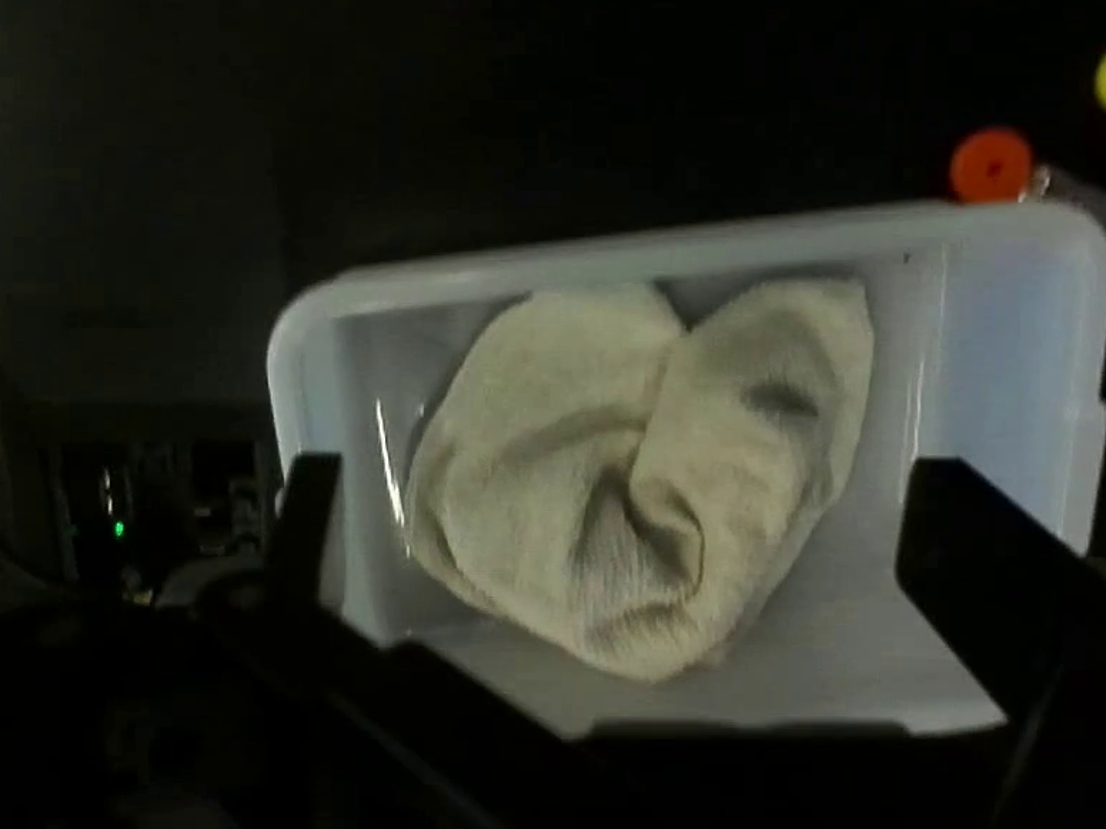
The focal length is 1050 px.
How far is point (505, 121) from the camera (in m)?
0.502
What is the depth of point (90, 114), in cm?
49.6
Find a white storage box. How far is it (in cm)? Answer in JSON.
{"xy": [1016, 324], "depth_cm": 47.9}
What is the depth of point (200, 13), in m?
0.479
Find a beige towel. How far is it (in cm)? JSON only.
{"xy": [551, 454], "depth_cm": 55.0}
